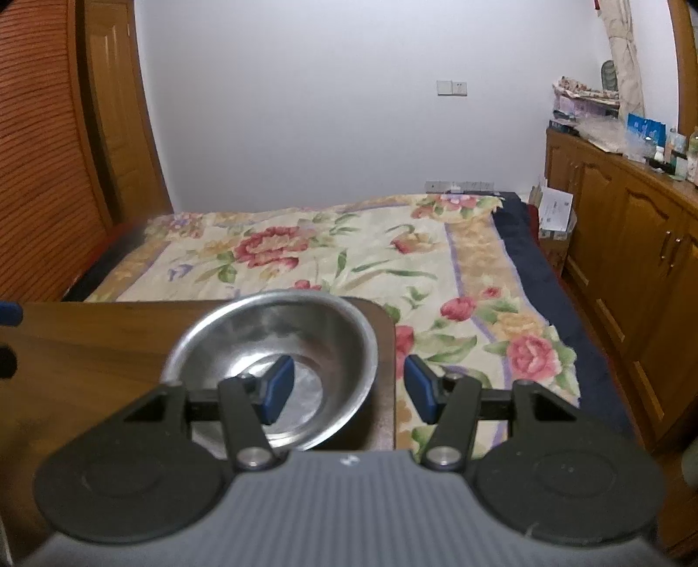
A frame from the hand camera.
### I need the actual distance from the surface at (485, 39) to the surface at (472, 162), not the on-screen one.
760 mm.

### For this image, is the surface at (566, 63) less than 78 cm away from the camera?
Nope.

